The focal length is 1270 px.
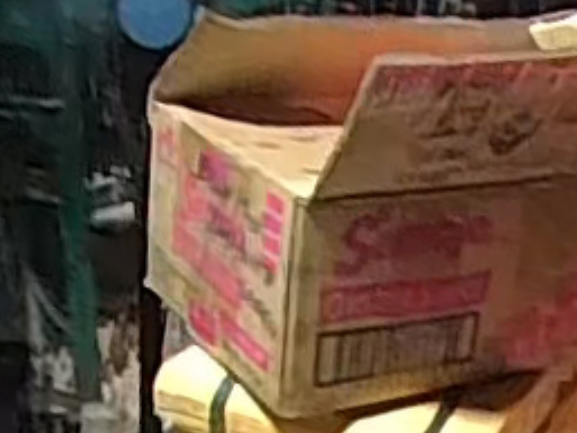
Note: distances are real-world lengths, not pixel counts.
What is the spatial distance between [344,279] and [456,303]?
0.258ft

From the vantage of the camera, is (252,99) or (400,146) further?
(252,99)

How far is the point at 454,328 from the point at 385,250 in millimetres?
77

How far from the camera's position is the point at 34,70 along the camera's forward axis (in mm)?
2181

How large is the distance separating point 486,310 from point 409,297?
2.21 inches

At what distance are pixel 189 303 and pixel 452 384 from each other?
17.4 cm

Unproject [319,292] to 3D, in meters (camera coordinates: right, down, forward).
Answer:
(0.017, 0.041, 0.691)

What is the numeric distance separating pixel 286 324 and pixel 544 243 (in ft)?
0.555

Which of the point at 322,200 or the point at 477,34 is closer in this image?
the point at 322,200

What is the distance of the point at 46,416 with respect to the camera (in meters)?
2.386

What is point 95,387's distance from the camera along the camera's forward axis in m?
2.682

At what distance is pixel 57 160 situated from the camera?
2.368 m

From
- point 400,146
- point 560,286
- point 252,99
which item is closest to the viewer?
point 400,146

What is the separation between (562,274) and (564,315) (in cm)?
2.6

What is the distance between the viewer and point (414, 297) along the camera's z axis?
2.353 ft

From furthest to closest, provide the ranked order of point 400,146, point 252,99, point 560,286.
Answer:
point 252,99 > point 560,286 > point 400,146

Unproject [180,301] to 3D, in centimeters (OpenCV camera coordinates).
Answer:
(-6.8, 5.4, 82.1)

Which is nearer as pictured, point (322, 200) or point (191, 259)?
point (322, 200)

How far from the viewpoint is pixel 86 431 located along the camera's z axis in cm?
239.9

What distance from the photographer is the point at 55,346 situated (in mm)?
2667

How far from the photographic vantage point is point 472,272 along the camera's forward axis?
72.8cm

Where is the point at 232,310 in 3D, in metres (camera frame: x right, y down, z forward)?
(-0.032, 0.055, 0.747)

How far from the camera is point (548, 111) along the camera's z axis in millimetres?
679
